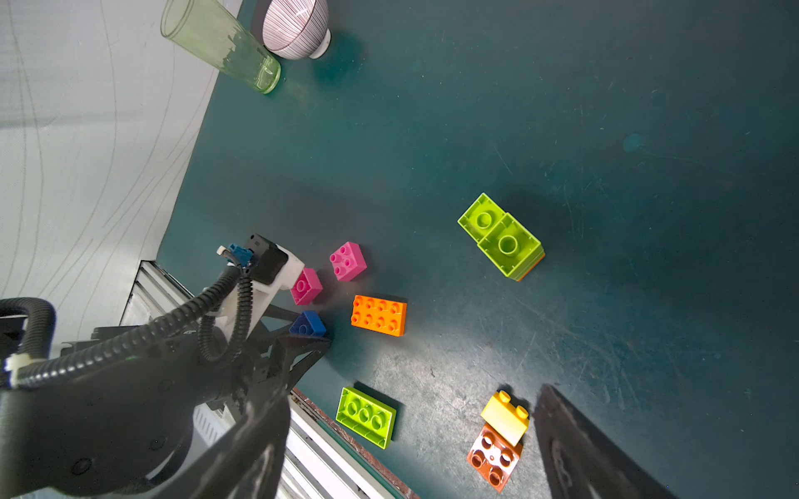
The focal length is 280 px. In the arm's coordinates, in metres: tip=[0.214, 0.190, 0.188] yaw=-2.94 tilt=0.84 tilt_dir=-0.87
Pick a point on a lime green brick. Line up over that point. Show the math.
Lime green brick: at (484, 213)
Spot straight below the gripper: (503, 352)
Offset right in the image ~ -0.001 m
Offset up in the image ~ 0.107 m
Image right, in the arm's axes = (cos(yaw), sin(yaw)) = (cos(-2.94), sin(-2.94)) = (-0.980, -0.200)
Image up, in the arm's axes = (-sin(yaw), cos(yaw)) = (0.200, -0.980)
Move = offset right * image right + offset up * image up = -0.001 * (-0.980, -0.200) + 0.107 * (0.200, -0.980) = (0.022, -0.105) m
Goal = tip + move = (0.214, 0.190) + (0.022, -0.105) = (0.236, 0.085) m
Distance to move = sqrt(0.022**2 + (-0.105)**2) = 0.107 m
Lined up before the move (within 0.02 m)? 0.107 >= 0.02, so no
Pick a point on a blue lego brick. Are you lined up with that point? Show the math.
Blue lego brick: at (314, 326)
Spot straight below the gripper: (503, 352)
Offset right in the image ~ -0.213 m
Offset up in the image ~ 0.017 m
Image right, in the arm's axes = (cos(yaw), sin(yaw)) = (cos(-2.94), sin(-2.94)) = (-0.980, -0.200)
Image up, in the arm's axes = (-sin(yaw), cos(yaw)) = (0.200, -0.980)
Move = offset right * image right + offset up * image up = -0.213 * (-0.980, -0.200) + 0.017 * (0.200, -0.980) = (0.212, 0.026) m
Goal = tip + move = (0.214, 0.190) + (0.212, 0.026) = (0.426, 0.216) m
Distance to move = sqrt(0.212**2 + 0.026**2) = 0.214 m
Lined up (within 0.02 m)? 0.214 >= 0.02, so no
